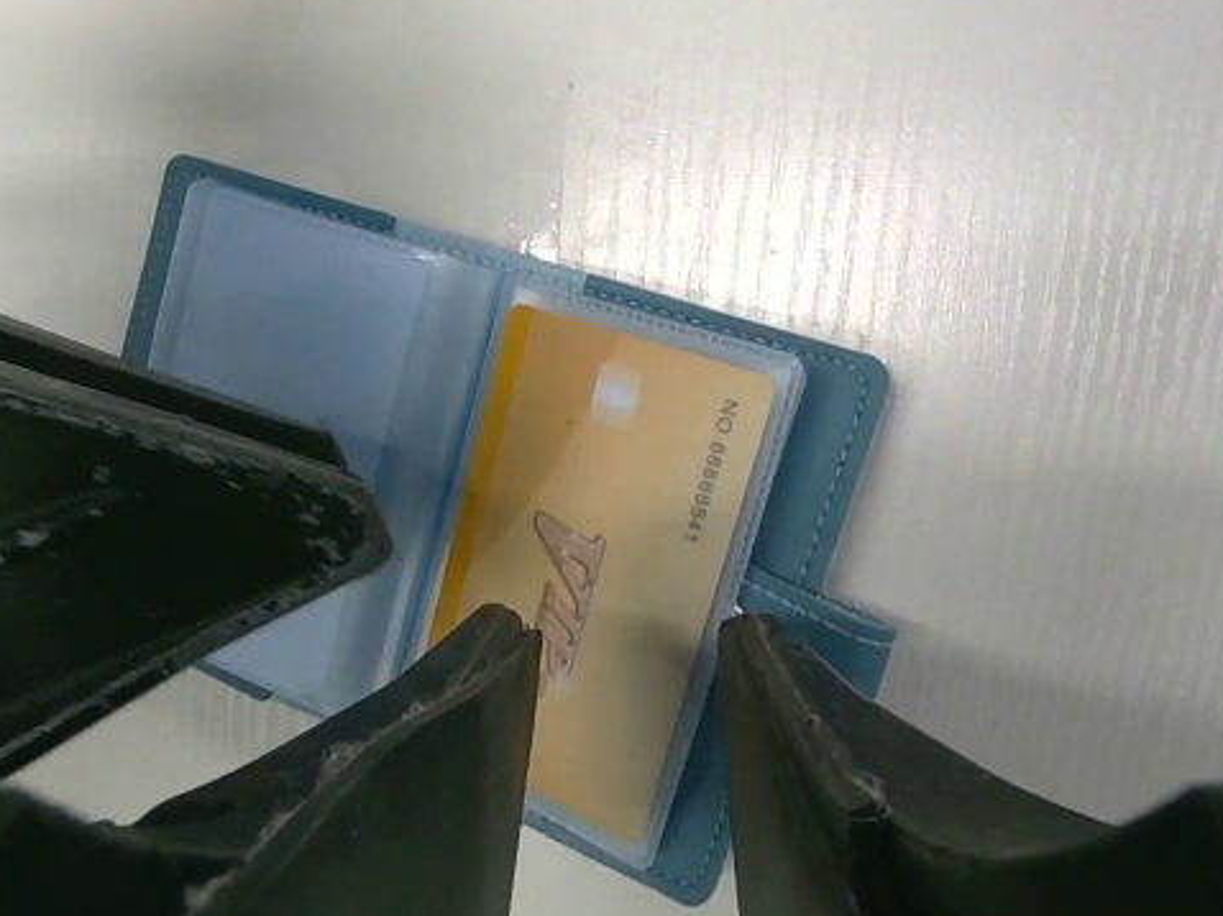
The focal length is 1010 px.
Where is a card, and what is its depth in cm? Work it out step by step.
Location: (615, 454)
Edges: (531, 795), (647, 336)
Size in pixels = √((647 − 531)² + (795 − 336)²) = 473 px
Physical size ≈ 8.6 cm
Distance from the camera = focal length × physical size ÷ size in pixels = 1010 × 8.6 ÷ 473 = 18.4 cm
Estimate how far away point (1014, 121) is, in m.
0.169
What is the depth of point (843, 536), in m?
0.181
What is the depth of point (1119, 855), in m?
0.037
